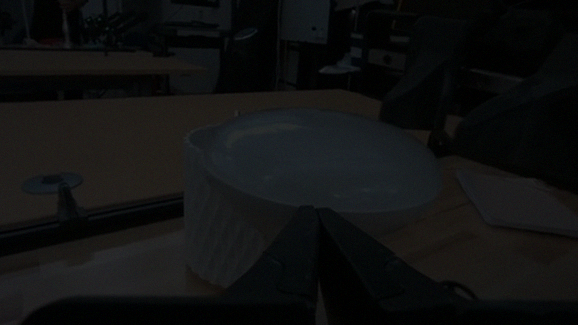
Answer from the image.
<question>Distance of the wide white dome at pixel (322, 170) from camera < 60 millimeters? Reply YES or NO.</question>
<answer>NO.</answer>
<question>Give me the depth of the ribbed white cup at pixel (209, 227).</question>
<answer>298 millimeters.</answer>
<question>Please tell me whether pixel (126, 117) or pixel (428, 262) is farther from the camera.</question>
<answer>Pixel (126, 117).</answer>
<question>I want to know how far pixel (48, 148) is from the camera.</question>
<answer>632 millimeters.</answer>
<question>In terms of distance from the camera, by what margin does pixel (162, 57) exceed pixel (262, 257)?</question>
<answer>3135 millimeters.</answer>
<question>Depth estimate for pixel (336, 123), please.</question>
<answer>152 millimeters.</answer>
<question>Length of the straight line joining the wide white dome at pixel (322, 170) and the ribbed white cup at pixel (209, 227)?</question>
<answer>194 millimeters.</answer>
